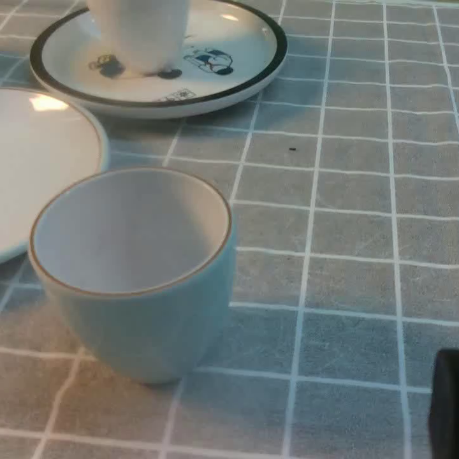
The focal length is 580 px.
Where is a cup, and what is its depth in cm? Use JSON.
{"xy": [151, 308], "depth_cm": 20.2}
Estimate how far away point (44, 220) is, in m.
0.218
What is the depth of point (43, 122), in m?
0.375
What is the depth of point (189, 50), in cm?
47.5
